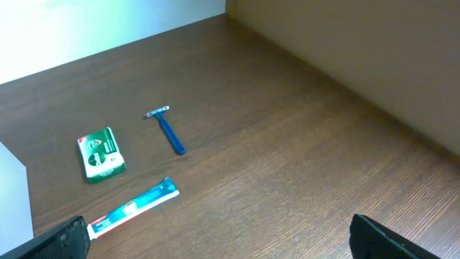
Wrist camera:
Imagine arms parked at each side of the frame. Which arm, left or right, would need to stretch more to reach the green packet at pixel (103,160)? right
If the green packet at pixel (103,160) were pushed sideways toward the image's middle, would it go right or left? right
If the gripper was sweeping leftward in the camera view to line up with the toothpaste tube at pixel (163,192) and stopped now, which describes its error, overshot or stopped short? stopped short
